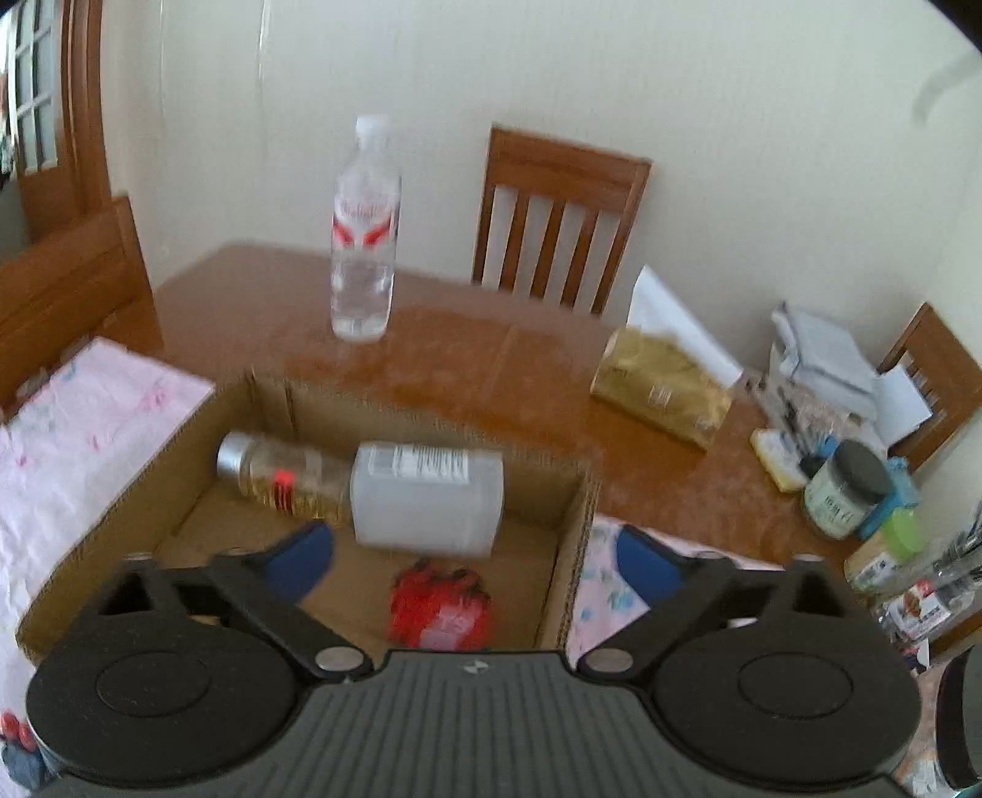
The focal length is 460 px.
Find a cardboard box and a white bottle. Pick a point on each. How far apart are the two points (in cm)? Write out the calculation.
Cardboard box: pixel (178, 514), depth ≈ 25.5 cm
White bottle: pixel (424, 499), depth ≈ 24.5 cm
Gap in the image plane ≈ 17.2 cm
Depth gap = 25.5 - 24.5 = 1.0 cm
Total distance = √(gap in the image plane² + depth gap²) = √(17.2² + 1.0²) = 17.2 cm
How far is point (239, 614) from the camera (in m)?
0.066
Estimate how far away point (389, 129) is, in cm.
33.4
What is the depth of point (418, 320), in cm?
49.3
